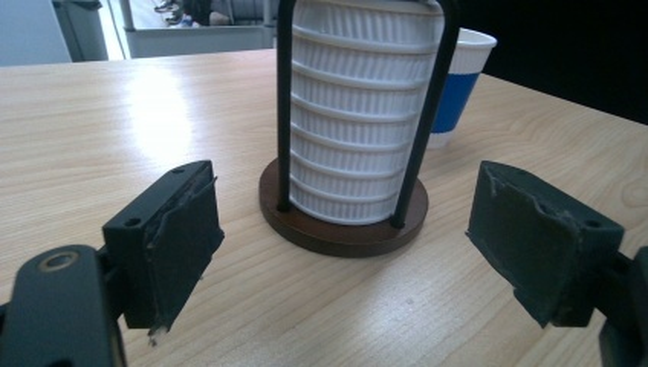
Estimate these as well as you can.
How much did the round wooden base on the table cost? I can't tell from the picture what it cost.
What's the distance to the point at (575, 176) from the camera position in meters? 0.272 m
Tell me: the point at (349, 257) or the point at (190, 19), which is nearer the camera? the point at (349, 257)
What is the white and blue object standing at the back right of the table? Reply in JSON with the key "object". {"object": "paper cup"}
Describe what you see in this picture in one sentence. Between my two dark gripper fingers, a stack of white ribbed cups or lids sits in a black holder with a round brown base on a light wooden table, with a white and blue cup behind it.
The spot at (459, 84) — depth in meters? 0.253 m
Is the point at (581, 219) more than 0.1 m from where the picture was taken? no
